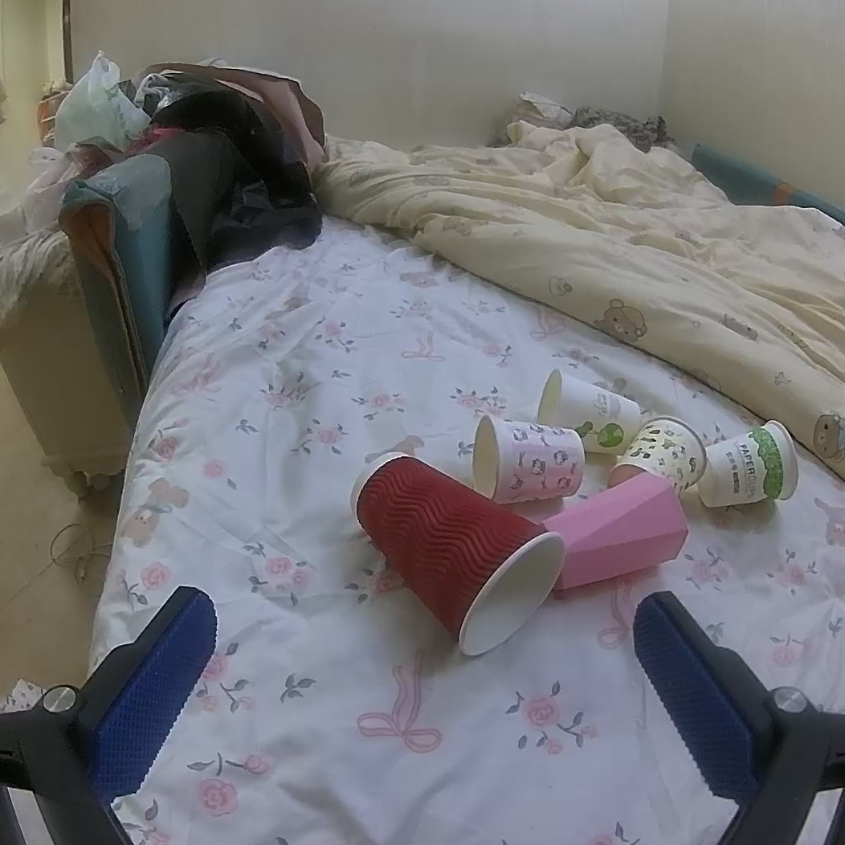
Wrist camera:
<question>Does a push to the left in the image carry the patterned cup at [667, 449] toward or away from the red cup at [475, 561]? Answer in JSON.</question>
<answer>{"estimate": "toward"}</answer>
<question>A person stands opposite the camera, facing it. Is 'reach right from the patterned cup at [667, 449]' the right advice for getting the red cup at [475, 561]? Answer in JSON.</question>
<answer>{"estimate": "yes"}</answer>
